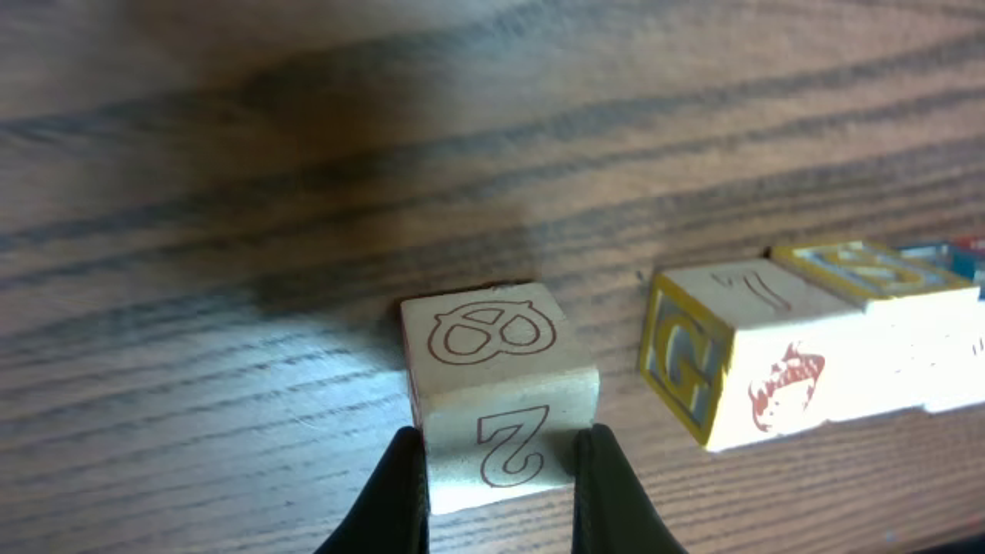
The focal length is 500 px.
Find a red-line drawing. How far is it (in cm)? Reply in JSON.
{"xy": [487, 328], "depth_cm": 9.3}
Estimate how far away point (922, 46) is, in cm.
10.9
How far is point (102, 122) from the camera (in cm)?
7.7
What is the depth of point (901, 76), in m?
0.111
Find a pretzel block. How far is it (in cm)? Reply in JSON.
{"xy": [504, 374], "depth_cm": 8.2}
